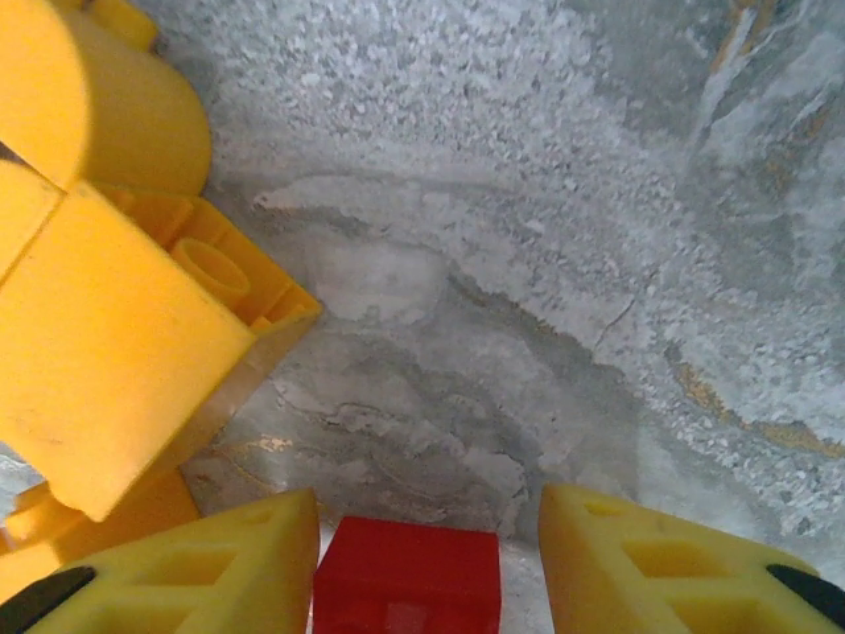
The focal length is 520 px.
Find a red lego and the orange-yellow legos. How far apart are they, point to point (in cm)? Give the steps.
Red lego: pixel (407, 584), depth: about 8.7 cm
Orange-yellow legos: pixel (118, 357), depth: about 7.0 cm
Offset in the image plane: about 5.6 cm
Depth offset = 8.7 - 7.0 = 1.7 cm
Total distance = sqrt(offset in the image plane^2 + depth offset^2) = sqrt(5.6^2 + 1.7^2) = 5.9 cm
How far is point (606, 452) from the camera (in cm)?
9.7
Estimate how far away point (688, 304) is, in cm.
9.2
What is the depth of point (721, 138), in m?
0.087
